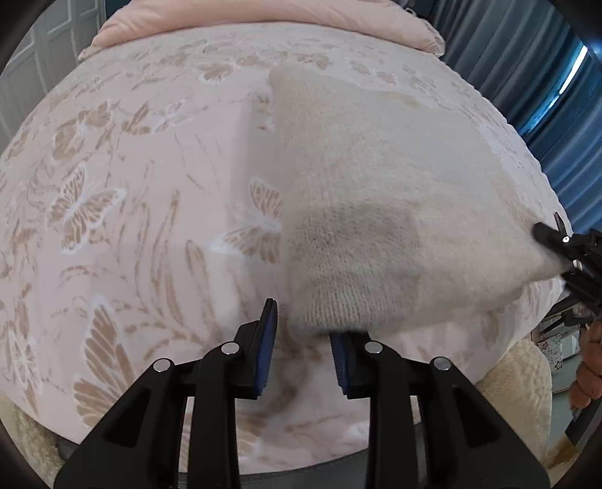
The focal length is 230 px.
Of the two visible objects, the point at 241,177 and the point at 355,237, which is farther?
the point at 241,177

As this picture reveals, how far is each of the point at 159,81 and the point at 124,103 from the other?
8.6 centimetres

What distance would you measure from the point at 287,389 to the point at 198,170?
16.8cm

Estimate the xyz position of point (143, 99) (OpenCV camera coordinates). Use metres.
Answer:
(-0.203, -0.189, 0.204)

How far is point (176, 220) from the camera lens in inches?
5.61

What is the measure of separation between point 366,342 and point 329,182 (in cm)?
7.1

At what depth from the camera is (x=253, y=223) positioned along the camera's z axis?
15.2 centimetres

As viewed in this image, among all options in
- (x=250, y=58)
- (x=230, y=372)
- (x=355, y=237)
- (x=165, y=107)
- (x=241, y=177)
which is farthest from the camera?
(x=250, y=58)

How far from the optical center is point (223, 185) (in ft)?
0.533

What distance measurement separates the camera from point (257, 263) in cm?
14.0

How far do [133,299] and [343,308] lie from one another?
12.4 cm

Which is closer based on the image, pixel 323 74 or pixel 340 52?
pixel 323 74

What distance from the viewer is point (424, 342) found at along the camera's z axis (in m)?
0.145

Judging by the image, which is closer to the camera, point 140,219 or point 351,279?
point 351,279

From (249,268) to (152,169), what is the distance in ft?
0.401

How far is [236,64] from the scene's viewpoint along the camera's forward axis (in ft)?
0.964

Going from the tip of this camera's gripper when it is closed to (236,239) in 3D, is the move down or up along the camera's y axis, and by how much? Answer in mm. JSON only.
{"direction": "up", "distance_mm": 39}

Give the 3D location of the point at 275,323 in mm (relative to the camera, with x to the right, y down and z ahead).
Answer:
(-12, 38, 109)

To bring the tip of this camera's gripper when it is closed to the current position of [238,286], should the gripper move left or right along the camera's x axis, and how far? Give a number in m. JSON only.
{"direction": "left", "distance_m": 0.036}

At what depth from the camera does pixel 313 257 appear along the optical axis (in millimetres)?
92

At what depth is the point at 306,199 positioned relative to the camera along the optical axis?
102 millimetres

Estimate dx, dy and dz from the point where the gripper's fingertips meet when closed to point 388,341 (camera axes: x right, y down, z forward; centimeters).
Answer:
(6.0, 3.0, 1.1)

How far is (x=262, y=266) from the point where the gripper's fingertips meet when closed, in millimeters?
33

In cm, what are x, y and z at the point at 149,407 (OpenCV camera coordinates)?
(-4.3, 4.6, 4.3)

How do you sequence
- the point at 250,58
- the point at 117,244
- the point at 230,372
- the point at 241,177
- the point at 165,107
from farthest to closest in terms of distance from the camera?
1. the point at 250,58
2. the point at 165,107
3. the point at 241,177
4. the point at 117,244
5. the point at 230,372

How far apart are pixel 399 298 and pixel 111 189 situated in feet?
0.713

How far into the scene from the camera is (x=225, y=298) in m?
0.129
